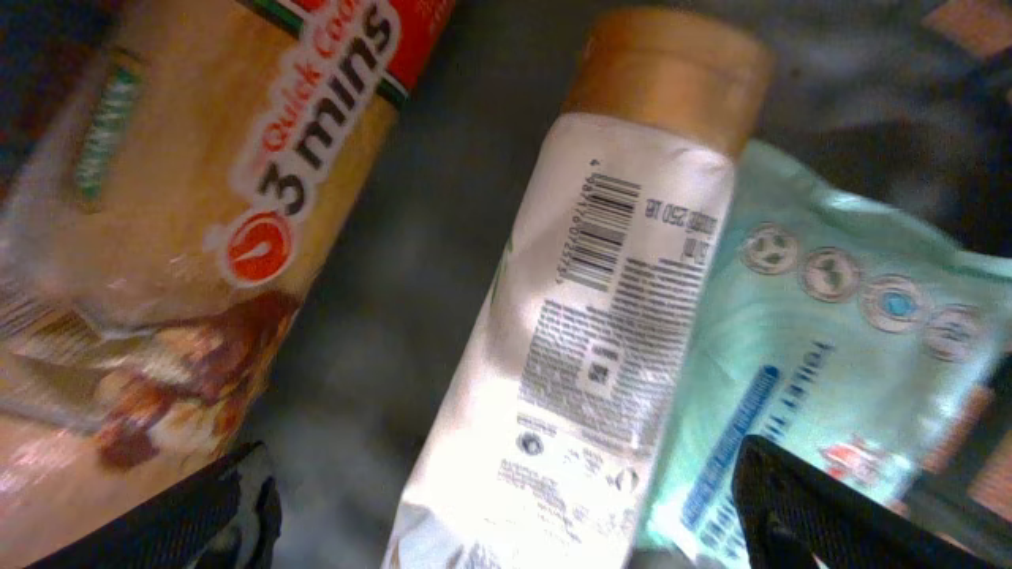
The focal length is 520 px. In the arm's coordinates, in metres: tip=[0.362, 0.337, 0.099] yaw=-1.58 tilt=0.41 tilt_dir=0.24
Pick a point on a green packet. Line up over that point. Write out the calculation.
Green packet: at (856, 316)
Spot straight below the gripper: (527, 379)
Offset right in the picture ~ 0.081 m
Offset up in the picture ~ 0.026 m
Picture right, in the arm's axes = (cos(yaw), sin(yaw)) = (cos(-1.58), sin(-1.58)) = (-0.009, -1.000)
Picture up, in the arm's axes = (-sin(yaw), cos(yaw)) = (1.000, -0.009)
Move = offset right * picture right + offset up * picture up = 0.081 * (-0.009, -1.000) + 0.026 * (1.000, -0.009) = (0.025, -0.081) m
Target = tip + move = (0.362, 0.337) + (0.025, -0.081) = (0.387, 0.256) m
Length of the move = sqrt(0.025**2 + (-0.081)**2) = 0.085 m
Lined up already (within 0.02 m)? 0.085 >= 0.02, so no
